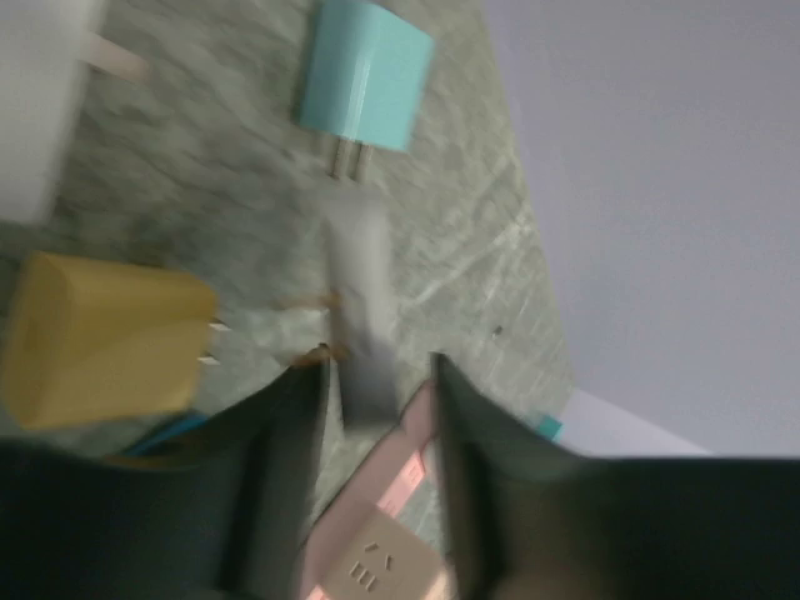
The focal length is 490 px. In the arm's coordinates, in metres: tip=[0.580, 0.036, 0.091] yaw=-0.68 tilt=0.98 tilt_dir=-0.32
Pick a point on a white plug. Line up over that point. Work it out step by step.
White plug: at (356, 300)
Where the gripper would land: (232, 288)
Offset right in the image: about -0.009 m, after correcting for the viewing angle (in raw pixels, the point is right of the landing spot)
Offset up in the image: about 0.027 m, after correcting for the viewing angle (in raw pixels, the point is below the landing spot)
Image right, in the arm's axes = (cos(yaw), sin(yaw)) = (cos(-0.68), sin(-0.68)) = (0.778, -0.629)
Image up, in the arm's axes = (-sin(yaw), cos(yaw)) = (0.629, 0.778)
Move = offset right * image right + offset up * image up = -0.009 * (0.778, -0.629) + 0.027 * (0.629, 0.778) = (0.010, 0.027) m
New position = tip + move = (0.580, 0.036) + (0.010, 0.027) = (0.590, 0.063) m
Length of the move = sqrt(0.010^2 + 0.027^2) = 0.029 m
Already lined up (within 0.02 m)? 0.029 >= 0.02, so no
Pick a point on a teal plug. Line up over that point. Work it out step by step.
Teal plug: at (368, 81)
Where the gripper would land: (232, 288)
Offset right in the image: about 0.046 m
Offset up in the image: about 0.070 m
Image right, in the arm's axes = (cos(yaw), sin(yaw)) = (cos(-0.68), sin(-0.68)) = (0.778, -0.629)
Image up, in the arm's axes = (-sin(yaw), cos(yaw)) = (0.629, 0.778)
Move = offset right * image right + offset up * image up = 0.046 * (0.778, -0.629) + 0.070 * (0.629, 0.778) = (0.080, 0.026) m
New position = tip + move = (0.580, 0.036) + (0.080, 0.026) = (0.660, 0.062) m
Length of the move = sqrt(0.080^2 + 0.026^2) = 0.084 m
Already lined up (within 0.02 m)? 0.084 >= 0.02, so no
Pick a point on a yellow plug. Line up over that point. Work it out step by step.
Yellow plug: at (100, 336)
Where the gripper would land: (232, 288)
Offset right in the image: about -0.055 m
Offset up in the image: about 0.024 m, after correcting for the viewing angle (in raw pixels, the point is below the landing spot)
Image right, in the arm's axes = (cos(yaw), sin(yaw)) = (cos(-0.68), sin(-0.68)) = (0.778, -0.629)
Image up, in the arm's axes = (-sin(yaw), cos(yaw)) = (0.629, 0.778)
Move = offset right * image right + offset up * image up = -0.055 * (0.778, -0.629) + 0.024 * (0.629, 0.778) = (-0.028, 0.053) m
New position = tip + move = (0.580, 0.036) + (-0.028, 0.053) = (0.552, 0.089) m
Length of the move = sqrt((-0.028)^2 + 0.053^2) = 0.060 m
Already lined up (within 0.02 m)? 0.060 >= 0.02, so no
